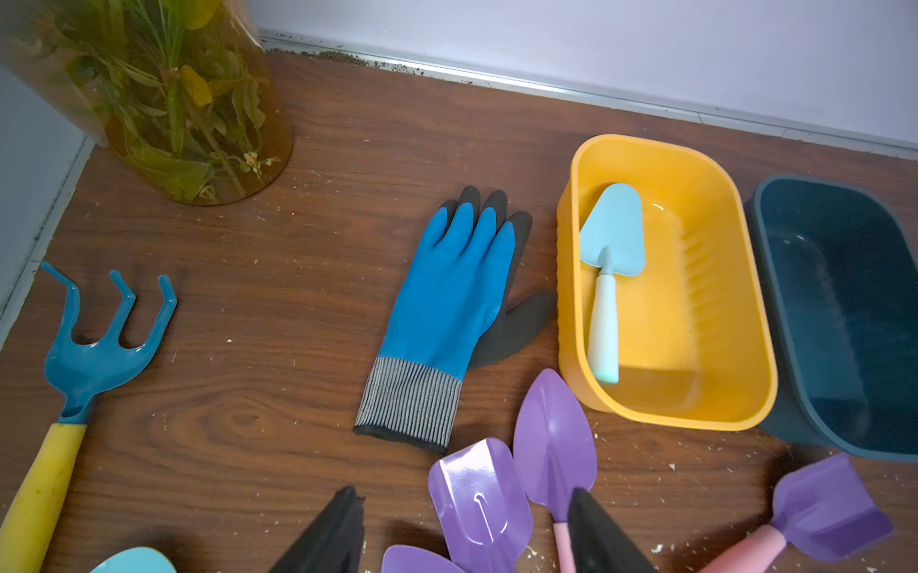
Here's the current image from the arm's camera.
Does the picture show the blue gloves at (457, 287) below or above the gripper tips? above
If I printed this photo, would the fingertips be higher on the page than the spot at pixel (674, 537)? yes
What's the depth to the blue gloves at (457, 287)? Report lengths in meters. approx. 0.296 metres
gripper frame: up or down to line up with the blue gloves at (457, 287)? down
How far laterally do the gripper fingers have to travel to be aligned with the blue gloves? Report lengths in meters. left: 0.001 metres
